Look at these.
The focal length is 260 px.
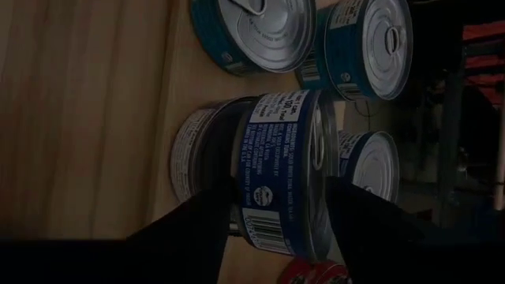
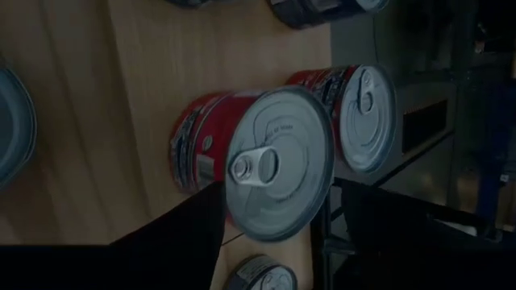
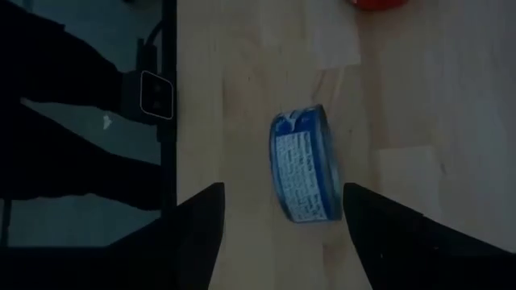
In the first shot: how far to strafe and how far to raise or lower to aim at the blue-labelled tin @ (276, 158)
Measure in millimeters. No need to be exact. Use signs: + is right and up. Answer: [-1, +14]
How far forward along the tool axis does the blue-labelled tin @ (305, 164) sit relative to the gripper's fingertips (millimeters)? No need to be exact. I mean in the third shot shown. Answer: 35
